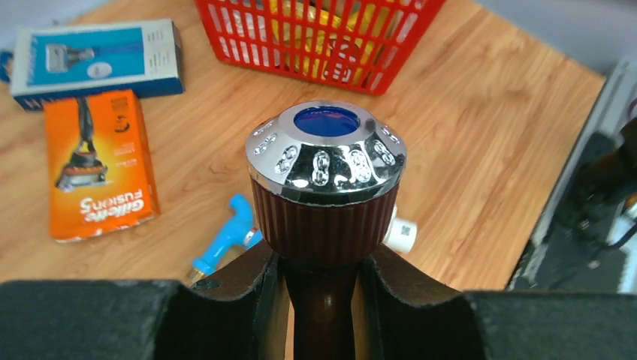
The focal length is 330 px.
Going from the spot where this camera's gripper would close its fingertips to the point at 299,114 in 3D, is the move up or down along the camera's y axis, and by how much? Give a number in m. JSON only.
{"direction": "up", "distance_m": 0.035}

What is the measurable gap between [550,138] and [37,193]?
703mm

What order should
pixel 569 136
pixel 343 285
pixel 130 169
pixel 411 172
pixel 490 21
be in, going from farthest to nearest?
pixel 490 21
pixel 569 136
pixel 411 172
pixel 130 169
pixel 343 285

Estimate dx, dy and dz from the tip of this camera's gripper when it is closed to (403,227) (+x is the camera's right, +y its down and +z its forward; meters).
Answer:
(0.091, 0.033, 0.219)

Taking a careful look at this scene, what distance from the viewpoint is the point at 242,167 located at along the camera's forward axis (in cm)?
41.5

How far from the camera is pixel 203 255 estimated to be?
0.342 meters

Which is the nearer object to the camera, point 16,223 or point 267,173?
point 267,173

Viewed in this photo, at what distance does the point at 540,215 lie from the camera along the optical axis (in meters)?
0.443

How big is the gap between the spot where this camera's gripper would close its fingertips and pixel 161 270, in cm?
27.7

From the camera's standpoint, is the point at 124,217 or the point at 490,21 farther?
the point at 490,21

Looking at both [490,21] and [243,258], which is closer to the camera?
[243,258]

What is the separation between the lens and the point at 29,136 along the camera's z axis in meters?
0.395

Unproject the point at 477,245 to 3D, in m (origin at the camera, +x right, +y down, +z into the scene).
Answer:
(0.195, 0.080, 0.411)

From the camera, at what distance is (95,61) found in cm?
42.0

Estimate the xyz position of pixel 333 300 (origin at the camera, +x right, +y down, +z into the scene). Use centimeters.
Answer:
(0.2, 3.3, 9.2)

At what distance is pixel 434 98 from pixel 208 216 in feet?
1.234

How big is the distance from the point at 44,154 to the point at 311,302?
0.451 meters

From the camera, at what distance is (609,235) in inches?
17.14

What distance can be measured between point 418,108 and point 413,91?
33mm

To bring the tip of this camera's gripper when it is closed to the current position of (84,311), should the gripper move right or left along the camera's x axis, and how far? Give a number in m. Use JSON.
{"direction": "left", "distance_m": 0.023}

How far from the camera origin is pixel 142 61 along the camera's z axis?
427 mm

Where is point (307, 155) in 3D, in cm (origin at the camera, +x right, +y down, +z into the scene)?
(-0.4, -0.6, 6.8)

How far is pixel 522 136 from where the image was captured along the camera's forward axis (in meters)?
0.499

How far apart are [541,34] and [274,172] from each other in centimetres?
79.4

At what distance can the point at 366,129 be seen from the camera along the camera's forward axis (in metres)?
0.077

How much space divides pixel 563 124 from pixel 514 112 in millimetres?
85

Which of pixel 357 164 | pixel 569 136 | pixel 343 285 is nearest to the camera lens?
pixel 357 164
